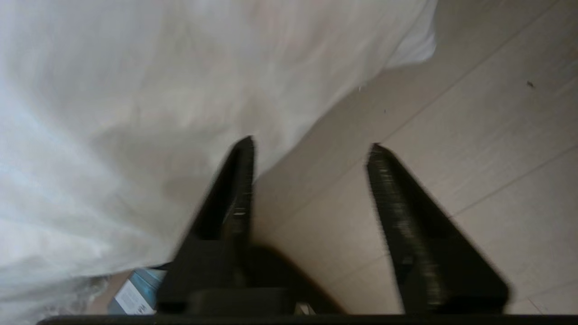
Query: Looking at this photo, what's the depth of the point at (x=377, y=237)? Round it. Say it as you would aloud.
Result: sixty-eight centimetres
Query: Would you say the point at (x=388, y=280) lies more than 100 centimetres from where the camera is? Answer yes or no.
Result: no
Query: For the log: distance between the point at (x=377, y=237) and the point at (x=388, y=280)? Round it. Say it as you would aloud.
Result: twelve centimetres
